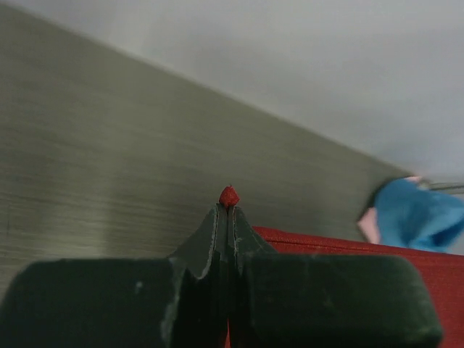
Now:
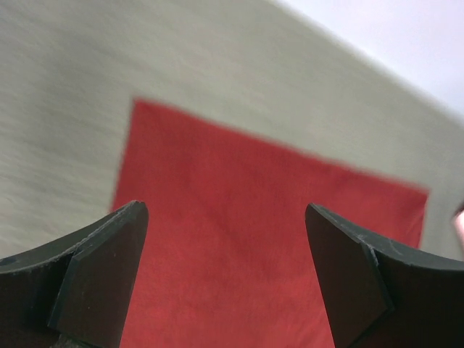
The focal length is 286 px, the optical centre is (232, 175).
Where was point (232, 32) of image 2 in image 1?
[154, 109]
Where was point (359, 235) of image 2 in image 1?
on the gripper
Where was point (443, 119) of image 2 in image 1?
[333, 148]
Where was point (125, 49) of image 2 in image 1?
[67, 136]
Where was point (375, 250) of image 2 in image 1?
on the gripper
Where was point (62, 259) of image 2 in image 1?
on the gripper
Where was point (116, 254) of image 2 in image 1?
on the gripper
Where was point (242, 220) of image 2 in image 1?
hidden
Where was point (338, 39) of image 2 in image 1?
[241, 101]
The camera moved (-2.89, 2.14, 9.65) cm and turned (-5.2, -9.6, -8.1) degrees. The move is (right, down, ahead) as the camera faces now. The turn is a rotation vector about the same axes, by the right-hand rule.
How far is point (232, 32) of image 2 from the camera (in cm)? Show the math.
Match in image 1: (154, 109)
Lens distortion: small
With the camera's turn undone = (154, 109) rotated by (5.2, 9.6, 8.1) degrees = (214, 76)
Disparity in y = 76 - 32 = 44 px
Pixels from centre = 76 - 175 = -99 px
Depth = (focal length × move down - pixels from centre × move ahead) / disparity = (286 × 2.14 - (-99) × 9.65) / 44 = (612.04 - (-955.35)) / 44 = 1567.39 / 44 = 35.6 cm
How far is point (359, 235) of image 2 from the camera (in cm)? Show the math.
Match in image 1: it moves with the camera, so can't triangulate
Estimated depth ≈ 9.7 cm
